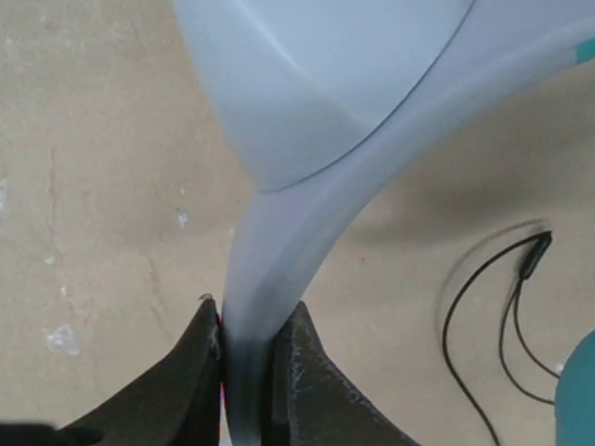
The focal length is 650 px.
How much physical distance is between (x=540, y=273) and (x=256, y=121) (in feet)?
0.846

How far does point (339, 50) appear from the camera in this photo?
93mm

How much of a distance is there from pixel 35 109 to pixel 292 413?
233 millimetres

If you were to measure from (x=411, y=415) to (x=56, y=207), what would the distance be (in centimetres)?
20.8

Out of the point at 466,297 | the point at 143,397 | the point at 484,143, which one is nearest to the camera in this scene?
the point at 143,397

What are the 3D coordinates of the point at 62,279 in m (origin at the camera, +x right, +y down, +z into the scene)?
(-0.109, 0.026, 0.301)

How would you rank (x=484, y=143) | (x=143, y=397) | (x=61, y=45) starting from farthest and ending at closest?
1. (x=484, y=143)
2. (x=61, y=45)
3. (x=143, y=397)

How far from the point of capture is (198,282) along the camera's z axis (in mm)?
308

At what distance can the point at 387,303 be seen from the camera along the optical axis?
0.321m

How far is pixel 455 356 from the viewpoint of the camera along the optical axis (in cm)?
33.5

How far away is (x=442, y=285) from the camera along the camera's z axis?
1.051 feet

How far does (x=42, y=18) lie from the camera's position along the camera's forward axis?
0.262 m

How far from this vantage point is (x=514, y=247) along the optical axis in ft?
1.035

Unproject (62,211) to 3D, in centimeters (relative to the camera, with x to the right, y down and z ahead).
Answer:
(-10.5, -0.5, 29.0)

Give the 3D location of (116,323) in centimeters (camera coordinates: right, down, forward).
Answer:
(-8.7, 4.8, 31.1)

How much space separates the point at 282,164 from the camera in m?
0.105

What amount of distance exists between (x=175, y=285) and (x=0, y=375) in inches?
3.85

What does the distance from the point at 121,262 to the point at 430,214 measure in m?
0.146

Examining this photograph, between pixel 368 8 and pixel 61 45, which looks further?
pixel 61 45

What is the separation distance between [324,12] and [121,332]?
0.251 m

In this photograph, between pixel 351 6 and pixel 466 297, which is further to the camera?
pixel 466 297

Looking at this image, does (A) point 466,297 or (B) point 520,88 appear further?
(A) point 466,297

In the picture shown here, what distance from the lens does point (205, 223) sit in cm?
29.8
